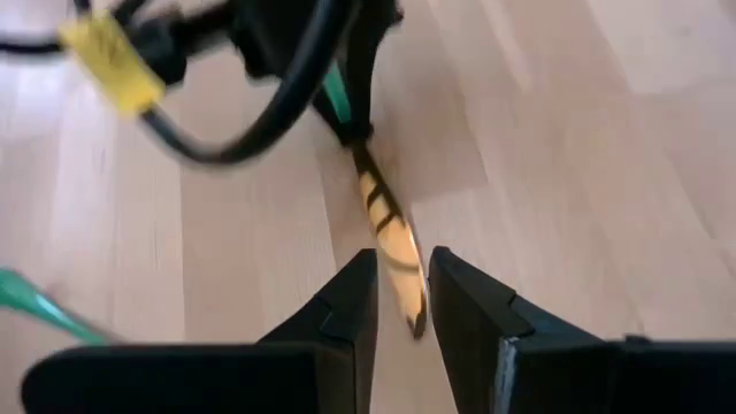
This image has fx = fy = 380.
- If a tool sweeps the teal handle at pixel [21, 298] leftward in the camera image, does the teal handle get closer to the gold blade?
- no
- Would turning the camera right swing it away from or toward the teal handle?
- away from
